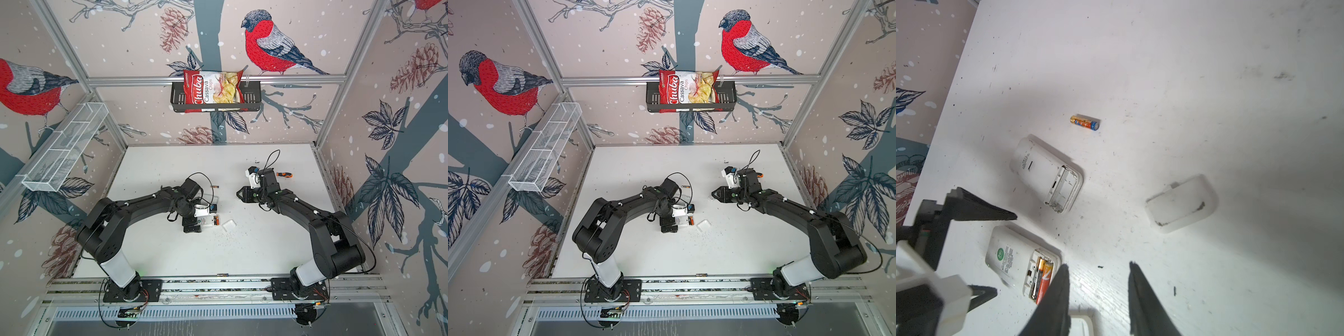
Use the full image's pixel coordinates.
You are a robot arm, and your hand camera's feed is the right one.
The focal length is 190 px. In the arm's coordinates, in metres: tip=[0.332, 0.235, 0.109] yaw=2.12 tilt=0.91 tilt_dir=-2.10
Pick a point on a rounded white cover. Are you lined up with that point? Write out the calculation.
Rounded white cover: pixel (1182, 203)
Where the gripper would land if lowered vertically: (1151, 251)
Error right in the picture ~ 0.033 m
Error up in the picture ~ 0.037 m
Picture right, in the arm's axes = (cos(yaw), sin(yaw)) = (cos(2.12), sin(2.12)) = (-0.522, 0.853)
Picture up, in the arm's axes = (-sin(yaw), cos(yaw)) = (-0.853, -0.522)
Move = error right * picture right + error up * picture up = 0.033 * (-0.522, 0.853) + 0.037 * (-0.853, -0.522) = (-0.049, 0.009) m
Target = tip + move = (0.332, 0.235) + (-0.049, 0.009) = (0.283, 0.244) m
Length of the move = sqrt((-0.049)**2 + 0.009**2) = 0.050 m
Lined up (within 0.02 m)? 0.050 >= 0.02, so no
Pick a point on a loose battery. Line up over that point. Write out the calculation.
Loose battery: pixel (1084, 123)
Where the gripper would land if lowered vertically: (1151, 251)
Error right in the picture ~ -0.067 m
Error up in the picture ~ 0.136 m
Picture right, in the arm's axes = (cos(yaw), sin(yaw)) = (cos(2.12), sin(2.12)) = (-0.522, 0.853)
Picture up, in the arm's axes = (-sin(yaw), cos(yaw)) = (-0.853, -0.522)
Move = error right * picture right + error up * picture up = -0.067 * (-0.522, 0.853) + 0.136 * (-0.853, -0.522) = (-0.081, -0.128) m
Target = tip + move = (0.332, 0.235) + (-0.081, -0.128) = (0.251, 0.107) m
Length of the move = sqrt((-0.081)**2 + (-0.128)**2) = 0.151 m
Already lined up (within 0.02 m)? 0.151 >= 0.02, so no
